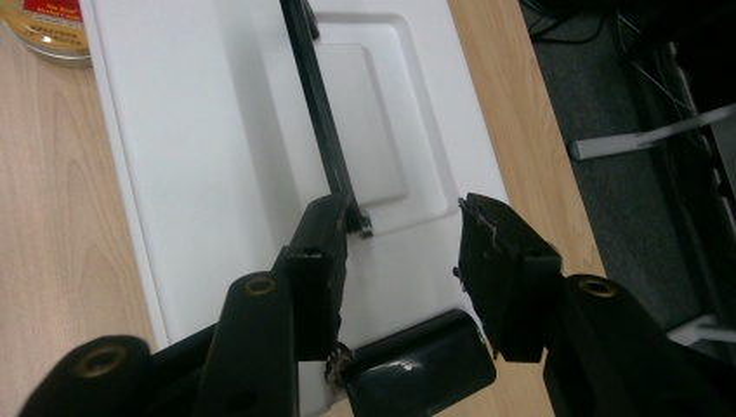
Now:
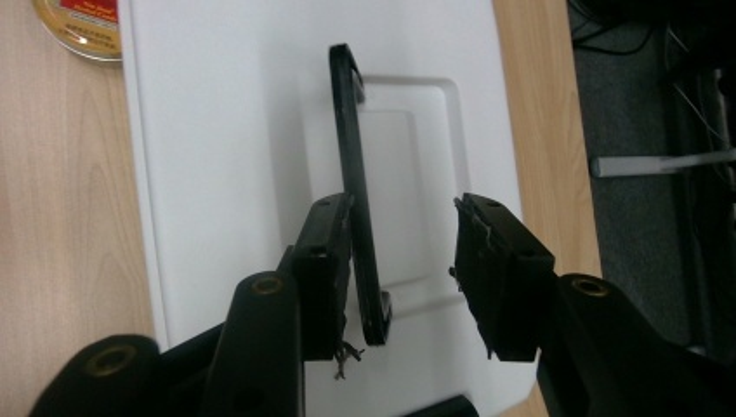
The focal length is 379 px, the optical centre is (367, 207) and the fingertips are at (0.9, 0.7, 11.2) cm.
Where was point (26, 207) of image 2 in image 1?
[6, 208]
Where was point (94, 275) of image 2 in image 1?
[80, 268]
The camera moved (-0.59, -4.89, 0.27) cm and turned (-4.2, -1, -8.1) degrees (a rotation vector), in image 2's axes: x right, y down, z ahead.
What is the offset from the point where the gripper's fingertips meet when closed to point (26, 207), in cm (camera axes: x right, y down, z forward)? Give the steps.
In image 1: (6, 208)
Lens distortion: small
Without the rotation = (6, 208) rotated by (4.2, 1, 8.1) degrees = (21, 130)
Shift in y = 130 - 207 = -77 px
Pixels from centre = 130 - 207 = -77 px
Depth = (focal length · move down - pixels from centre · move ahead) / shift = (379 · (-4.89) - (-77) · 0.27) / (-77) = (-1853.31 - (-20.79)) / (-77) = -1832.52 / (-77) = 23.8 cm
Right of the camera ≈ -21.6 cm
Down from the camera ≈ 0.0 cm
From the fingertips = (right, down, depth) - fingertips = (-21.6, 0.0, 23.8) - (0.9, 0.7, 11.2) = (-22.5, -0.7, 12.6) cm
Would the fingertips close on that exact spot? no
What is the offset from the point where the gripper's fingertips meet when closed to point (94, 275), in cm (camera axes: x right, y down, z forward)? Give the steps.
In image 1: (80, 268)
Lens distortion: small
Without the rotation = (80, 268) rotated by (4.2, 1, 8.1) degrees = (88, 200)
Shift in y = 200 - 275 = -75 px
Pixels from centre = 200 - 207 = -7 px
Depth = (focal length · move down - pixels from centre · move ahead) / shift = (379 · (-4.89) - (-7) · 0.27) / (-75) = (-1853.31 - (-1.89)) / (-75) = -1851.42 / (-75) = 24.7 cm
Right of the camera ≈ -18.0 cm
Down from the camera ≈ 4.5 cm
From the fingertips = (right, down, depth) - fingertips = (-18.0, 4.5, 24.7) - (0.9, 0.7, 11.2) = (-18.9, 3.8, 13.5) cm
Would the fingertips close on that exact spot? no
